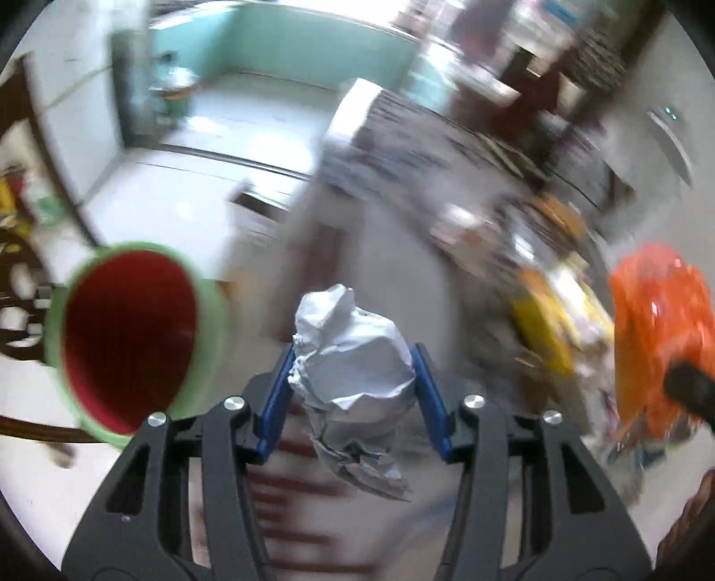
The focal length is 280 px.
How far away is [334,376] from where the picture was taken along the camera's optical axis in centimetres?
8.4

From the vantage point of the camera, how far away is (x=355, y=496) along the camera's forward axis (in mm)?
151

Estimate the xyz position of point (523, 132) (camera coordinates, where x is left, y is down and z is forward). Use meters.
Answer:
(-0.695, -0.612, 0.866)

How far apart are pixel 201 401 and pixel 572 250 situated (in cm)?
68.6

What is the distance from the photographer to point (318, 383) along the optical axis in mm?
83

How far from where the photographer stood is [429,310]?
0.251 meters

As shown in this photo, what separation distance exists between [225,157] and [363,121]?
3.931 ft

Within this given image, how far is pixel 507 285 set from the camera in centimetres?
31.2

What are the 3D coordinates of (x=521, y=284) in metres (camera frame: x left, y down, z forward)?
(-0.189, 0.005, 0.273)

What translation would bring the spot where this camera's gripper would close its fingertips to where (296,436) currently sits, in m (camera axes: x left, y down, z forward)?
(0.041, 0.073, 0.033)

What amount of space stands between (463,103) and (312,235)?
1055mm

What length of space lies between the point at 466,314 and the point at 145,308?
420 millimetres

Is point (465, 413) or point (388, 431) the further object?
point (388, 431)

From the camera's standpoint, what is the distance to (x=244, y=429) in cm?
6.6

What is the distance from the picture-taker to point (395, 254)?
272 millimetres

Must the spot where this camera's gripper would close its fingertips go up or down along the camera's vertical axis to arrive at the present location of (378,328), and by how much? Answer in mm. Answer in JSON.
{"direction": "up", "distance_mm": 18}

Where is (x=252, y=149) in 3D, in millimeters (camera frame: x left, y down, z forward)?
(590, -747, 1362)

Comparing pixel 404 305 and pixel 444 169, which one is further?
pixel 444 169

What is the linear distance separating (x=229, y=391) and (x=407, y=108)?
0.587 meters

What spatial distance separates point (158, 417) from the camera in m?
0.062

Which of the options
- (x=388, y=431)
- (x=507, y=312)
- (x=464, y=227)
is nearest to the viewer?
(x=388, y=431)

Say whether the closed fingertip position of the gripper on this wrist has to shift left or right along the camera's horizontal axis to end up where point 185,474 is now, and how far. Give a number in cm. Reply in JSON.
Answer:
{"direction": "left", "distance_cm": 5.0}

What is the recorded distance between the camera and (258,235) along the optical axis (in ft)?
3.254

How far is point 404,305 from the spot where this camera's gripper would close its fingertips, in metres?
0.123

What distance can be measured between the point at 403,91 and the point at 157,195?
1203mm

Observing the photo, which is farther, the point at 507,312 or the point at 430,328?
the point at 507,312

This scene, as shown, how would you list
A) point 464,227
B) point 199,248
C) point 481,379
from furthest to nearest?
point 199,248 → point 464,227 → point 481,379
